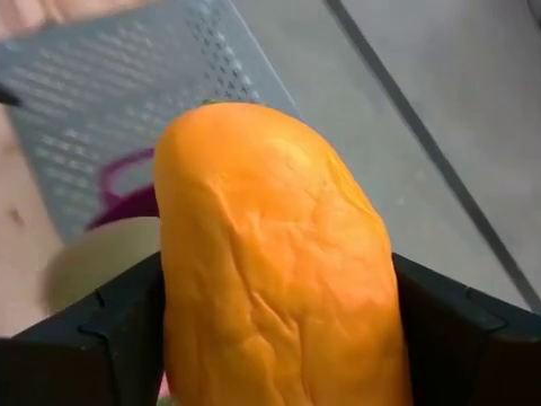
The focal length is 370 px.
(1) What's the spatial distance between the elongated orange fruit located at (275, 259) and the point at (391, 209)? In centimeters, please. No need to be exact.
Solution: Looks like 151 cm.
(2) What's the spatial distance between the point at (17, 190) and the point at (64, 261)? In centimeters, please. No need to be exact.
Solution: Looks like 28 cm.
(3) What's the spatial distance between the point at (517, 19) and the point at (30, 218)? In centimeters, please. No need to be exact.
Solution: Looks like 260 cm.
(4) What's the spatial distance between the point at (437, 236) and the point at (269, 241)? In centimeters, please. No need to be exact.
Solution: Looks like 162 cm.
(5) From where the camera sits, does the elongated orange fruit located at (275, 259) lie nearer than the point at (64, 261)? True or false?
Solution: true
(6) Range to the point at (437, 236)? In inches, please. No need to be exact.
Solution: It's about 60 in away.
